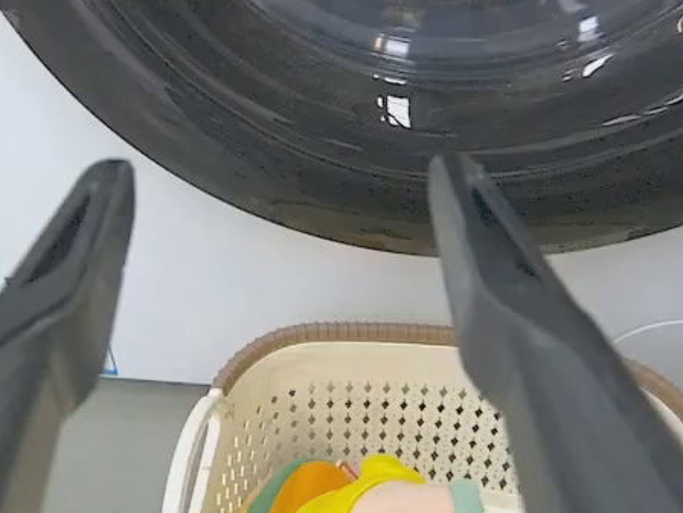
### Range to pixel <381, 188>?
~40.4 centimetres

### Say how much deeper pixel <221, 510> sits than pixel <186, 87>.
~10.2 centimetres

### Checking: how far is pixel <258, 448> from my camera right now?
~52.7 centimetres

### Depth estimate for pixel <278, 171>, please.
~39.9 centimetres

